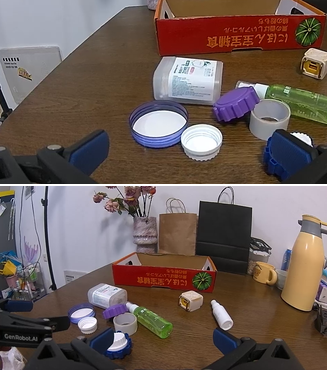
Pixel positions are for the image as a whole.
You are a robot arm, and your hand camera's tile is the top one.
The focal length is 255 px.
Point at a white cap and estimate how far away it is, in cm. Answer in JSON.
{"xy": [202, 142], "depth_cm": 24.7}
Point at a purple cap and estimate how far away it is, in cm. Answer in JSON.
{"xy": [236, 105], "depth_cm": 26.5}
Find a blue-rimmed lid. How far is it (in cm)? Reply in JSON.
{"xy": [158, 123], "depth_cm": 29.0}
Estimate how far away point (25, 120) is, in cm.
29.9
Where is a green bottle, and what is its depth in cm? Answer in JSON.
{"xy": [300, 102], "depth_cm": 27.7}
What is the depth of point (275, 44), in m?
0.463
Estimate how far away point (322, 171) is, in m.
0.074
